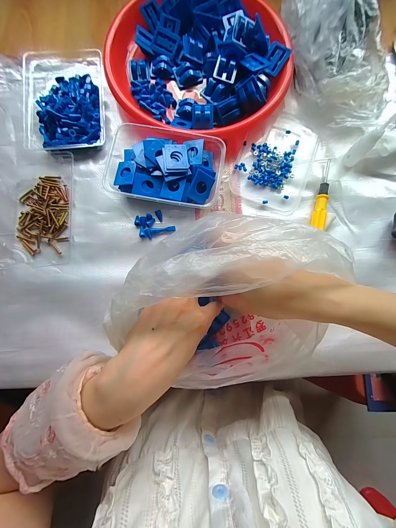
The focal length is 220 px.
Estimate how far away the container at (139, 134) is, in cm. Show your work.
Opposite edges: (108, 155), (222, 176)
Physical span: about 17.8 cm
Span in the image = sqrt((222 - 108)^2 + (176 - 155)^2) = 116 px
Depth = focal length * physical span / span in the image = 220 * 17.8 / 116 = 33.8 cm
